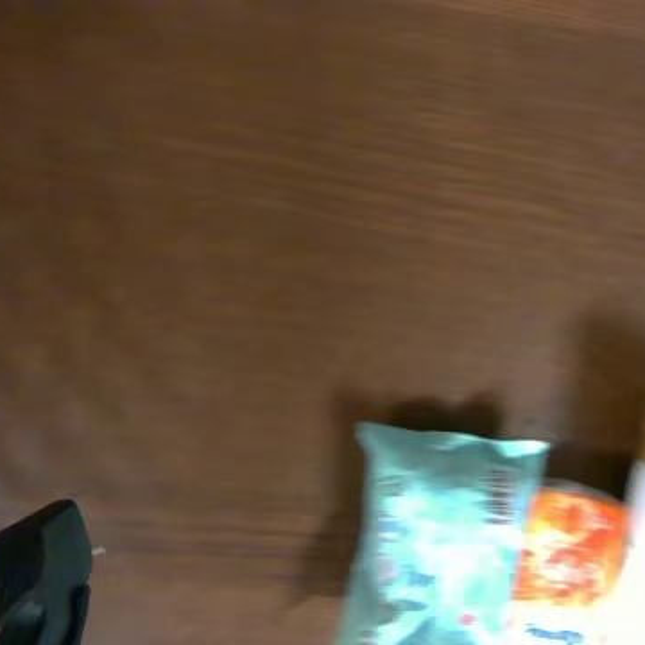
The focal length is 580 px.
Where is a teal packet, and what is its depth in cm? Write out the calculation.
Location: (452, 482)
Endpoints: (363, 534), (519, 550)
Apparent span = sqrt((519 - 363)^2 + (550 - 534)^2) = 157 px
Physical span: about 6.8 cm
Distance = focal length * physical span / apparent span = 580 * 6.8 / 157 = 25.1 cm
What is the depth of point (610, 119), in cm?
27.4
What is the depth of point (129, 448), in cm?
26.7
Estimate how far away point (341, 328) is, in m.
0.271
